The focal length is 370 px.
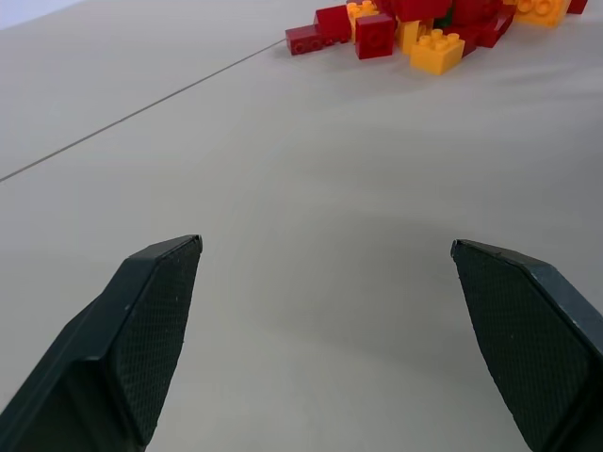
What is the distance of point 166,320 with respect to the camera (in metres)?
0.076

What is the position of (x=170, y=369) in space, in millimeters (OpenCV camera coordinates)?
(-28, 30, 78)

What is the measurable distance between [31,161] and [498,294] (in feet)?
0.994

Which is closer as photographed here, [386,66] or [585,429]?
[585,429]

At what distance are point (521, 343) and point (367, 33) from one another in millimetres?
294

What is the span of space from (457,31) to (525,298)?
0.999 ft

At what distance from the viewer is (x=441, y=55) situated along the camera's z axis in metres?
0.277

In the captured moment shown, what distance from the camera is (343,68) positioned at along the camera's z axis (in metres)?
0.312

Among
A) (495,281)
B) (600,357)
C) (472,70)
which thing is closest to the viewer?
(600,357)

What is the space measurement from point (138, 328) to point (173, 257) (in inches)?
0.79

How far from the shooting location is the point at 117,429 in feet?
0.207

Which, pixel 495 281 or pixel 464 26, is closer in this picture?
pixel 495 281

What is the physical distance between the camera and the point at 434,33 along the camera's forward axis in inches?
11.25

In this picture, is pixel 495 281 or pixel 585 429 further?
pixel 495 281

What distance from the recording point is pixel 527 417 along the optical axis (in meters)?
0.069

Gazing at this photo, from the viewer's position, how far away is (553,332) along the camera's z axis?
0.063 meters

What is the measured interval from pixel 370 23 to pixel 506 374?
0.295 m

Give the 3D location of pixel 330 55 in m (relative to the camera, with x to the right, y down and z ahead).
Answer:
(0.026, -0.155, 0.332)

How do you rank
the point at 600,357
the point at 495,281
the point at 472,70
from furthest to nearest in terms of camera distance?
the point at 472,70 → the point at 495,281 → the point at 600,357

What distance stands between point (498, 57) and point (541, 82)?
46 millimetres

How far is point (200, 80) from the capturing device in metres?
0.322

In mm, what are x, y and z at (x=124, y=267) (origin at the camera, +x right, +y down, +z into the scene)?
(-34, 8, 71)

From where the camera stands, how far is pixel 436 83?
0.281m
